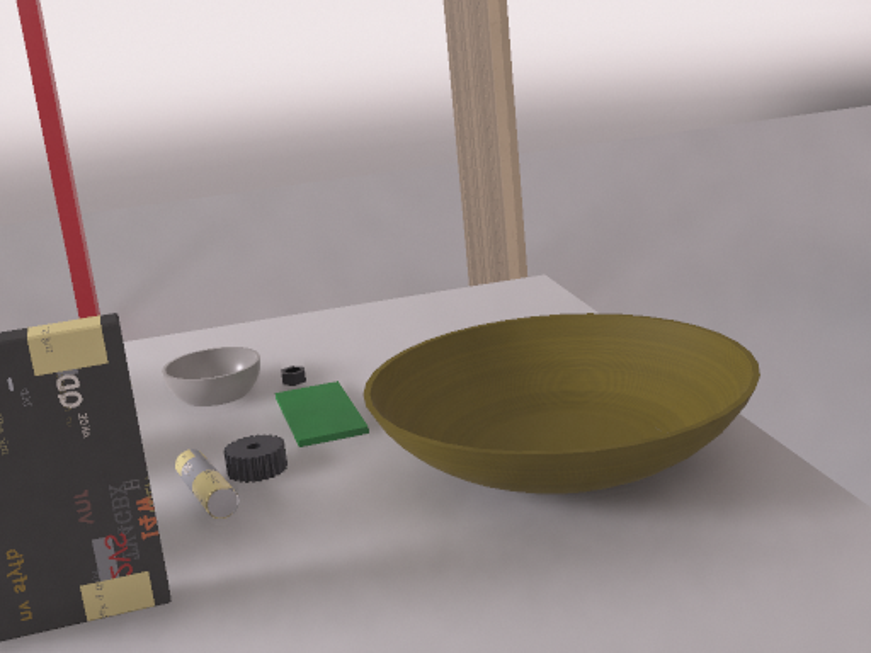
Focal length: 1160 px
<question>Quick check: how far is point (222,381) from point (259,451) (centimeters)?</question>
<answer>10 centimeters</answer>
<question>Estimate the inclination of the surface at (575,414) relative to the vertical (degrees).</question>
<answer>89°</answer>
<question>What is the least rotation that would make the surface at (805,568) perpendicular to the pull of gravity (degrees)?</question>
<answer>0°</answer>
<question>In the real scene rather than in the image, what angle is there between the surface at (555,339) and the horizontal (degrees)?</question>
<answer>54°</answer>
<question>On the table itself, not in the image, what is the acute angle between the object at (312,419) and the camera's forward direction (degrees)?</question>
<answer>15°</answer>
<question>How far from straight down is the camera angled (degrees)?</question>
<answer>72°</answer>
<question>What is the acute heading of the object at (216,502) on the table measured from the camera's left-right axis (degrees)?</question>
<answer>63°</answer>
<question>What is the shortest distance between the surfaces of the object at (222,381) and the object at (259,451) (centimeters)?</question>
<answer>7 centimeters</answer>
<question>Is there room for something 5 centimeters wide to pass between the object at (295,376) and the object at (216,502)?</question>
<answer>yes</answer>
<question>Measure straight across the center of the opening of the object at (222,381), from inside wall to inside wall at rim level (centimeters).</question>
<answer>5 centimeters</answer>
